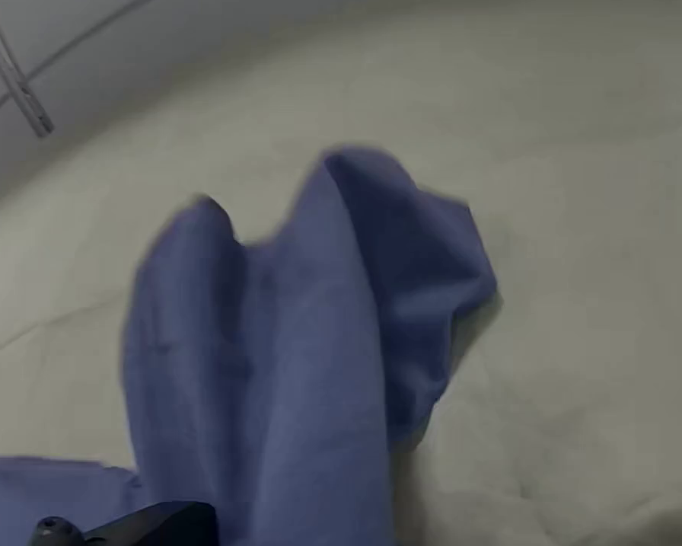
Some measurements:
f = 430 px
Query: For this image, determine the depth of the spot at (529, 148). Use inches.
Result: 6.3 in
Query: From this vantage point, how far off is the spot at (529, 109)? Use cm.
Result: 17.8 cm
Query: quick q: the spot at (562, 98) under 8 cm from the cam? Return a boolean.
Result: false
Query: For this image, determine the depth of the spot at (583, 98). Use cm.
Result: 17.2 cm
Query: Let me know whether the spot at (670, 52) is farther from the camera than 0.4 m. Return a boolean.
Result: false
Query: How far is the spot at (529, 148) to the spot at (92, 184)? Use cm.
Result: 32.4 cm
